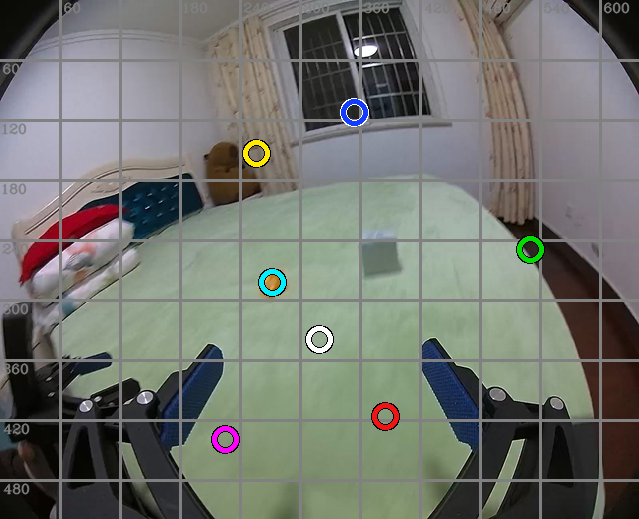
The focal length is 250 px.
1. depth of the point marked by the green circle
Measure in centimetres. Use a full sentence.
Seen from the camera, the point marked by the green circle lies at a depth of 130.2cm.
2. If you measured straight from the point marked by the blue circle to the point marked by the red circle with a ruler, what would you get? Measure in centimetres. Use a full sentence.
The direct distance between the point marked by the blue circle and the point marked by the red circle works out to 256.6cm.
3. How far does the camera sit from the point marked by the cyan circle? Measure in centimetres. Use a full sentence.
From where the picture was taken, the point marked by the cyan circle is about 42.9cm away.
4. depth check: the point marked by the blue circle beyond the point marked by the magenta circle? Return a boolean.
True
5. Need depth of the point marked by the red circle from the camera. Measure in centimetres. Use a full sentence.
Measured from the camera, the point marked by the red circle is 17.6cm away.
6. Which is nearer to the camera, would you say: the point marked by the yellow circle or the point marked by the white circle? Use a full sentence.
Between the point marked by the yellow circle and the point marked by the white circle, the lens is nearest to the point marked by the white circle.
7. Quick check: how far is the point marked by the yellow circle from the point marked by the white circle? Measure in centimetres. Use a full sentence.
The real-world distance between the point marked by the yellow circle and the point marked by the white circle is approximately 242.8cm.
